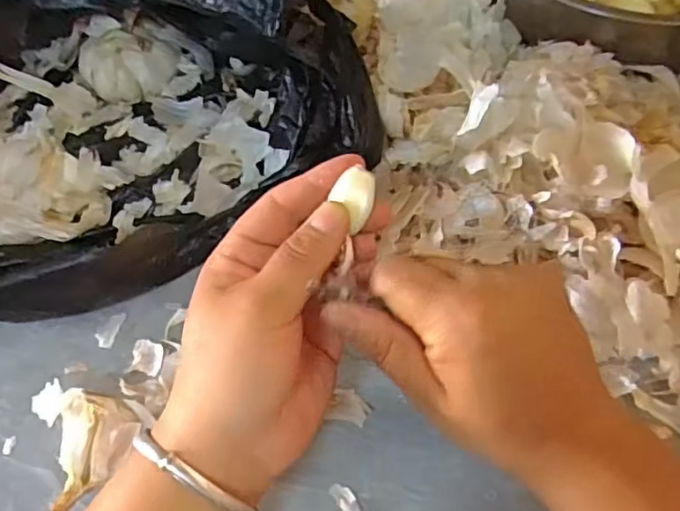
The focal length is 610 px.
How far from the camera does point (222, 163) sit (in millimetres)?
374

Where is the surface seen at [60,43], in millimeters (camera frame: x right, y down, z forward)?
(-205, -155, 449)

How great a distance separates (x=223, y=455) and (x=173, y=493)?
0.021m

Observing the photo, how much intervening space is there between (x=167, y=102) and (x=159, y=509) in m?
0.270

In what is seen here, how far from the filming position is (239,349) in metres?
0.224

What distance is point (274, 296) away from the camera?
0.227m

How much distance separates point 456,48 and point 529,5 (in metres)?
0.069

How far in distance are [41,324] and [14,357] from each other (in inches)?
0.86

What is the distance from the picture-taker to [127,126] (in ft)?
1.318

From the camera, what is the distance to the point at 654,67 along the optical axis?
1.237 ft

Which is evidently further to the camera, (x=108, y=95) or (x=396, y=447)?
(x=108, y=95)

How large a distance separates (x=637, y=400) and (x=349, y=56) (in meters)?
0.244

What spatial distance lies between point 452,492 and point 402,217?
0.152 meters

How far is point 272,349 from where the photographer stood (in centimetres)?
22.8

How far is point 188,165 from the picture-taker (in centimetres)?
38.4

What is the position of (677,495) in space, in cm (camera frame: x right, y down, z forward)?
(12.5, 8.9, 22.7)

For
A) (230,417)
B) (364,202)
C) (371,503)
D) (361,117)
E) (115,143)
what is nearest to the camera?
(230,417)

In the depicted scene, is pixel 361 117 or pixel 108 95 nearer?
pixel 361 117

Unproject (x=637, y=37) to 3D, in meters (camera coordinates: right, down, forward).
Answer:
(0.181, -0.133, 0.374)

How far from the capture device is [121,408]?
295 millimetres

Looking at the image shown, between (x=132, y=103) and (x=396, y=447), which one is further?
(x=132, y=103)

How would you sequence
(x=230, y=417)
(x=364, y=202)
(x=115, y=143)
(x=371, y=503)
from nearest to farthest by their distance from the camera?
(x=230, y=417), (x=364, y=202), (x=371, y=503), (x=115, y=143)

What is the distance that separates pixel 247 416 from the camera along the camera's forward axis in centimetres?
22.9
